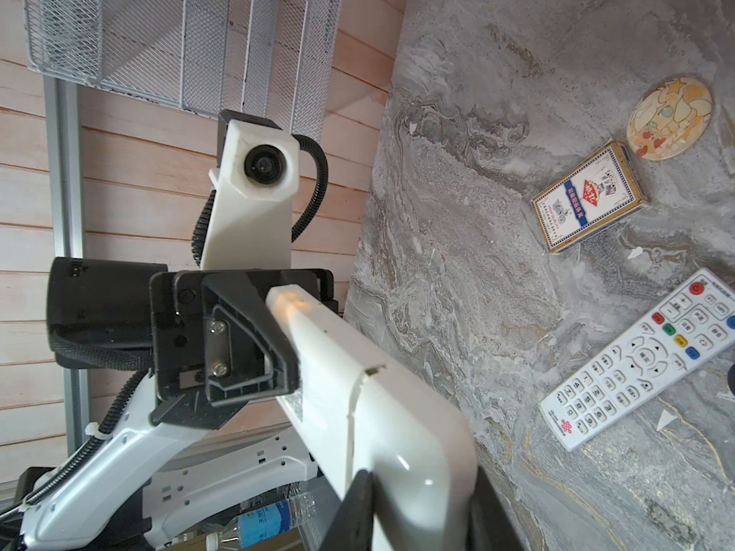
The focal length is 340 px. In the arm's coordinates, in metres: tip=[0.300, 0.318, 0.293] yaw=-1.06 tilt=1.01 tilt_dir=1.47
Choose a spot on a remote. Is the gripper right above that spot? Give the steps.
Remote: pixel (703, 318)
Spot straight below the gripper: (684, 374)
Offset right in the picture ≈ 0.013 m
Offset up in the picture ≈ 0.040 m
Picture right, in the arm's axes = (cos(yaw), sin(yaw)) = (cos(-1.06), sin(-1.06)) = (0.489, -0.872)
Picture up, in the arm's axes = (-sin(yaw), cos(yaw)) = (0.872, 0.489)
Move = offset right * picture right + offset up * picture up = 0.013 * (0.489, -0.872) + 0.040 * (0.872, 0.489) = (0.041, 0.008) m
Target = tip + move = (0.300, 0.318) + (0.041, 0.008) = (0.341, 0.326) m
Length of the move = sqrt(0.041^2 + 0.008^2) = 0.042 m
Lined up (within 0.02 m)? 0.042 >= 0.02, so no
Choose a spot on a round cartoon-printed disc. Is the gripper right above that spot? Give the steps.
Round cartoon-printed disc: pixel (669, 118)
Spot straight below the gripper: (684, 374)
Offset right in the picture ≈ -0.006 m
Offset up in the picture ≈ 0.189 m
Picture right, in the arm's axes = (cos(yaw), sin(yaw)) = (cos(-1.06), sin(-1.06)) = (0.489, -0.872)
Picture up, in the arm's axes = (-sin(yaw), cos(yaw)) = (0.872, 0.489)
Move = offset right * picture right + offset up * picture up = -0.006 * (0.489, -0.872) + 0.189 * (0.872, 0.489) = (0.162, 0.098) m
Target = tip + move = (0.300, 0.318) + (0.162, 0.098) = (0.462, 0.416) m
Length of the move = sqrt(0.162^2 + 0.098^2) = 0.189 m
Lined up (within 0.02 m)? 0.189 >= 0.02, so no
